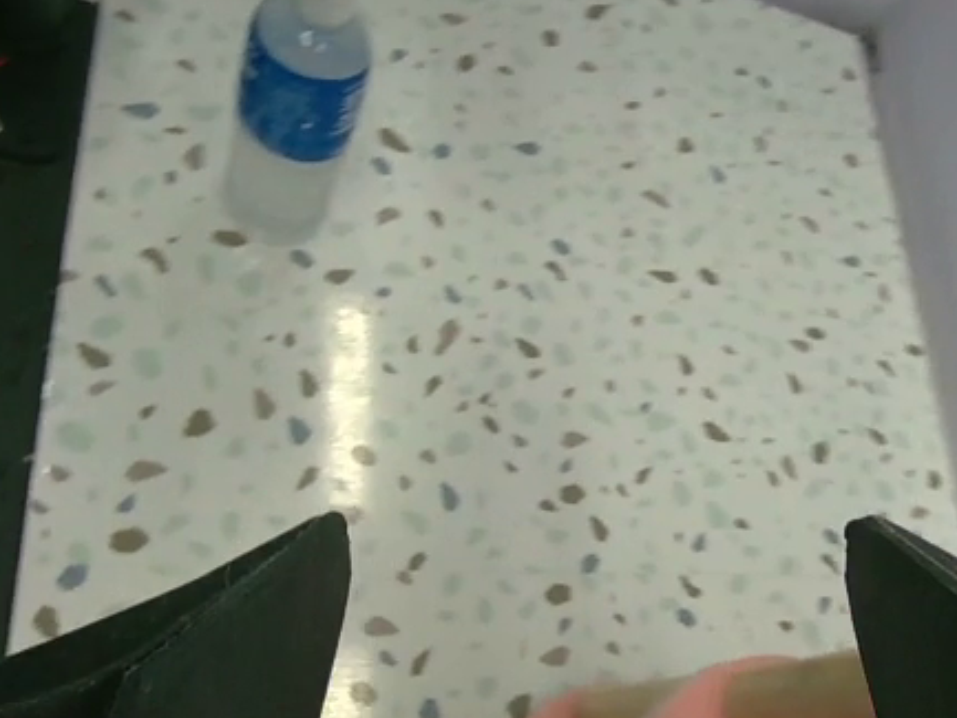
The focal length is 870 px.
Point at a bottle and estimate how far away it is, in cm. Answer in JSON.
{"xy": [303, 82], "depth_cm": 43.7}
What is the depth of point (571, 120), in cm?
72.1
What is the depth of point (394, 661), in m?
0.520
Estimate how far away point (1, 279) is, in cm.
48.7
